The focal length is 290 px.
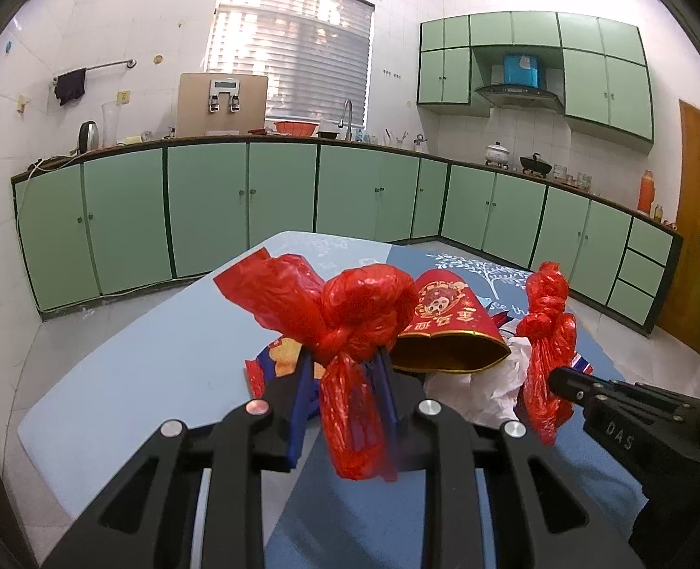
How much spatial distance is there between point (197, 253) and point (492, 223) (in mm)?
2191

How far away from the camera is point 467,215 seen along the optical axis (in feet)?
7.677

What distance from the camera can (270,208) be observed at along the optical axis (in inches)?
60.03

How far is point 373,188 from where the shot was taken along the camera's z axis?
191.0 centimetres

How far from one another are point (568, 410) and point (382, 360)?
154 mm

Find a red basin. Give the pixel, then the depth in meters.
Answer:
(295, 128), 1.475 meters

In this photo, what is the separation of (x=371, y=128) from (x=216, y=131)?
4.866 ft

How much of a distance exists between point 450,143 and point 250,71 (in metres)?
2.235

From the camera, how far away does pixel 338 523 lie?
0.108 metres

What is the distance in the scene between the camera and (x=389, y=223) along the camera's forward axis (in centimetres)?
214.1

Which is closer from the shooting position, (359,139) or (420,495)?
(420,495)

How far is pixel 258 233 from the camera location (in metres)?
1.539

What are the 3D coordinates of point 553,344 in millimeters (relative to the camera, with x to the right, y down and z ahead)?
(157, 46, 175)

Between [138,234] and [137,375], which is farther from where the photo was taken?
[138,234]

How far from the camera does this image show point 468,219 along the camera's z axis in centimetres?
234.0

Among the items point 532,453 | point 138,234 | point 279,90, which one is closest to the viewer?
point 532,453

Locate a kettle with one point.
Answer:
(88, 136)

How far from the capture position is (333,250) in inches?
19.16

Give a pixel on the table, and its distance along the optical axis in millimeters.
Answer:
(165, 352), 212 millimeters

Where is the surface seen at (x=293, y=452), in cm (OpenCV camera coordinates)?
(-1.5, 4.4, 6.5)
